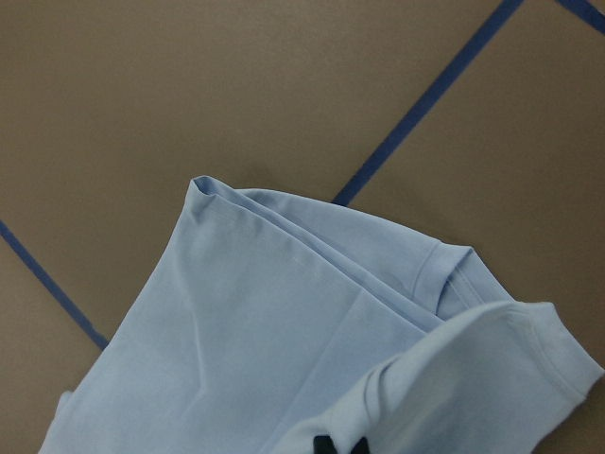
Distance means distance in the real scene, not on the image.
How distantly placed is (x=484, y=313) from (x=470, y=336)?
1.4cm

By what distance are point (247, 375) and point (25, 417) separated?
8.34 inches

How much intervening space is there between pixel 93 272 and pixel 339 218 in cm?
20.8

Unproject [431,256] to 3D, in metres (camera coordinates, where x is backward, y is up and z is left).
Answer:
(-0.277, -0.020, -0.081)

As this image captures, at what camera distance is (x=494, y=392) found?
0.247 m

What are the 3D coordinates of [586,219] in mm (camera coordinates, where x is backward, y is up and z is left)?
(-258, 3, -167)

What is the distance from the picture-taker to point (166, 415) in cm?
33.2

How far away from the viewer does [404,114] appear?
0.285m

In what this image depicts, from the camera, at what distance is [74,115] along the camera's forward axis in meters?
0.356

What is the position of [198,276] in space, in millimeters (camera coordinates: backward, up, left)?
(-324, -38, 78)

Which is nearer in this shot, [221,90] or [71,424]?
[221,90]

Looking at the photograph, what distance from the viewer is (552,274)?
0.263 metres

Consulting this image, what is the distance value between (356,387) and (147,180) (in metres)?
0.232

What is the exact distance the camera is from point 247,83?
0.314m

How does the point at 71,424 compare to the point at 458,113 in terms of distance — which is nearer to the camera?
the point at 458,113

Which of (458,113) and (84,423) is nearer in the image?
(458,113)

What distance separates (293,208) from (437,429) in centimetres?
16.0

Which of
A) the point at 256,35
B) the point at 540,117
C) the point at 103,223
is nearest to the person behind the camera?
the point at 540,117

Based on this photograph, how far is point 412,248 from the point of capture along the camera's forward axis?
279 mm

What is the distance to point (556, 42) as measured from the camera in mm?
262

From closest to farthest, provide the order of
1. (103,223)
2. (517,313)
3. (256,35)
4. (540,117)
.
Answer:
(517,313), (540,117), (256,35), (103,223)

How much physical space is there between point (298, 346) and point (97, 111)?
243mm

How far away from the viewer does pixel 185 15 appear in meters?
0.329
